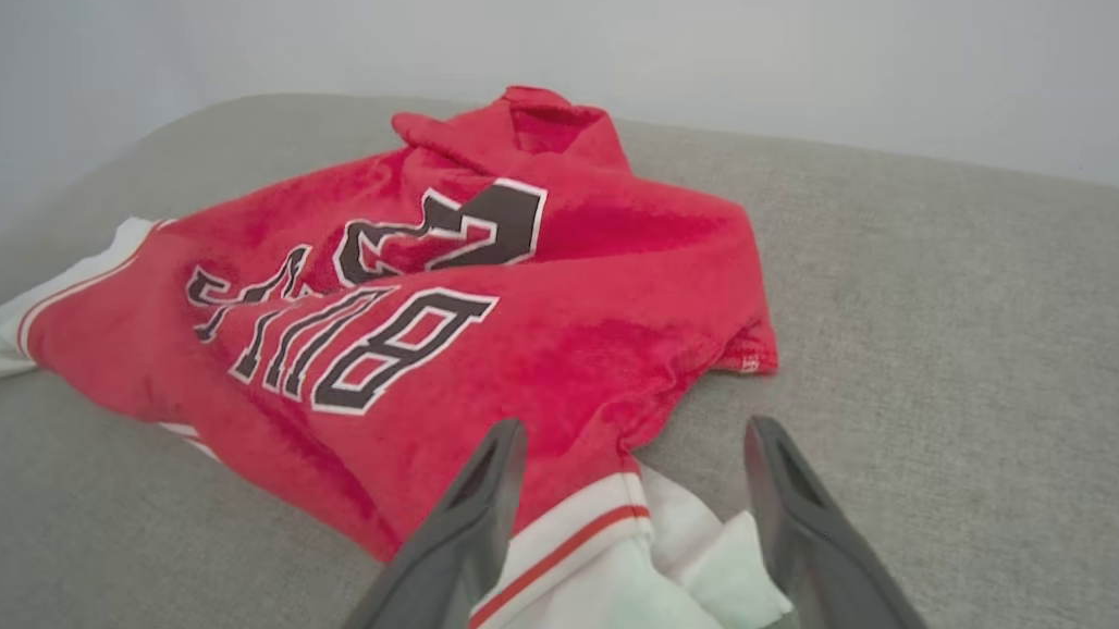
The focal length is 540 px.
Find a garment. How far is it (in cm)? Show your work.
Location: (462, 283)
Edges: (101, 405), (774, 339)
Size in the image = √((774 − 101)² + (405 − 339)²) = 676 px
Real size ≈ 27.4 cm
Depth = focal length × real size ÷ size in the image = 540 × 27.4 ÷ 676 = 21.9 cm
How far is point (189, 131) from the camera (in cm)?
48.8
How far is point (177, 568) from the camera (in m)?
0.21
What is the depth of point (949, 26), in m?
0.42
